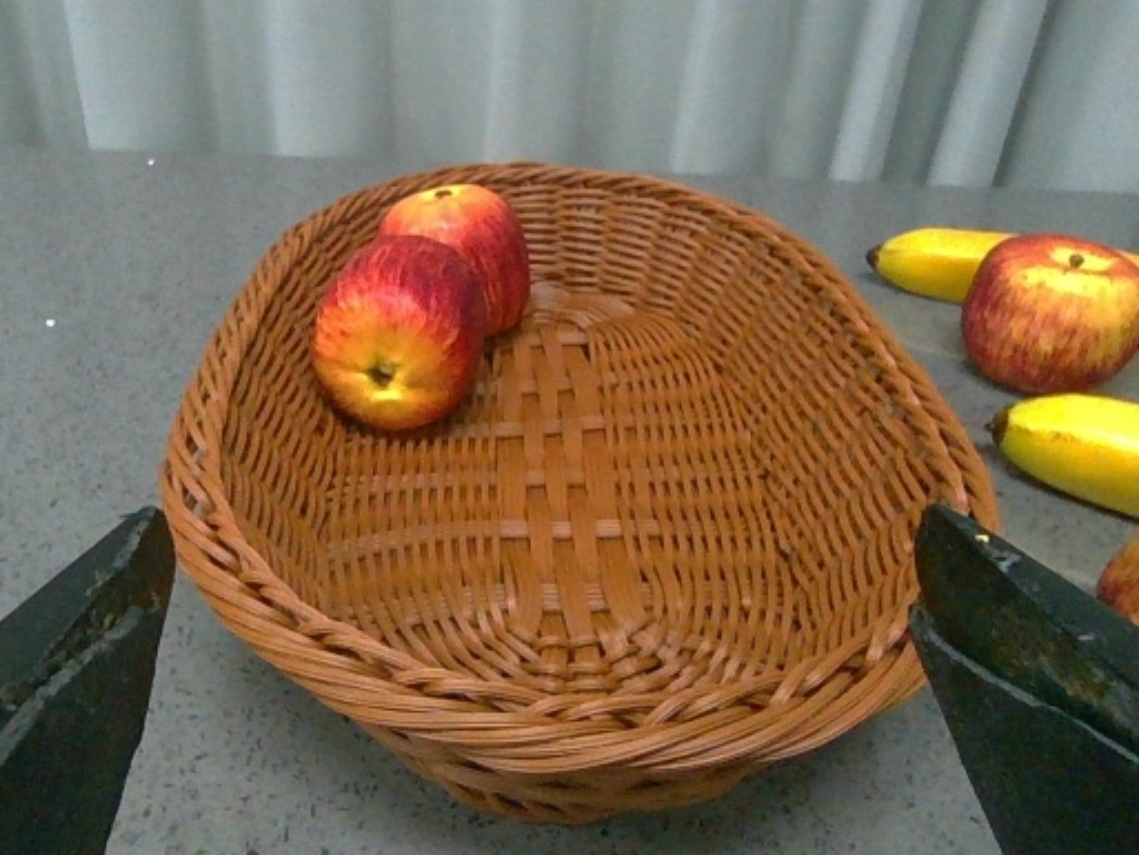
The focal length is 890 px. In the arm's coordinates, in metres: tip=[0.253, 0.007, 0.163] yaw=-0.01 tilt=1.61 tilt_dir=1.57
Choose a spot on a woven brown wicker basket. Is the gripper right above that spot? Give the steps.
Woven brown wicker basket: pixel (562, 767)
Spot straight below the gripper: below the picture
Gap right in the picture ~ 0.015 m
Gap up in the picture ~ 0.031 m
Picture right, in the arm's axes = (cos(yaw), sin(yaw)) = (cos(-0.01), sin(-0.01)) = (1.000, -0.010)
Picture up, in the arm's axes = (-sin(yaw), cos(yaw)) = (0.010, 1.000)
Move = gap right * picture right + gap up * picture up = 0.015 * (1.000, -0.010) + 0.031 * (0.010, 1.000) = (0.015, 0.031) m
Goal = tip + move = (0.253, 0.007) + (0.015, 0.031) = (0.268, 0.038) m
Distance to move = sqrt(0.015**2 + 0.031**2) = 0.034 m
Lined up (within 0.02 m)? 0.034 >= 0.02, so no
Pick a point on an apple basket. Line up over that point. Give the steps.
Apple basket: pixel (585, 725)
Spot straight below the gripper: below the picture
Gap right in the picture ~ 0.020 m
Gap up in the picture ~ 0.038 m
Picture right, in the arm's axes = (cos(yaw), sin(yaw)) = (cos(-0.01), sin(-0.01)) = (1.000, -0.010)
Picture up, in the arm's axes = (-sin(yaw), cos(yaw)) = (0.010, 1.000)
Move = gap right * picture right + gap up * picture up = 0.020 * (1.000, -0.010) + 0.038 * (0.010, 1.000) = (0.020, 0.038) m
Goal = tip + move = (0.253, 0.007) + (0.020, 0.038) = (0.273, 0.045) m
Distance to move = sqrt(0.020**2 + 0.038**2) = 0.043 m
Already lined up (within 0.02 m)? 0.043 >= 0.02, so no
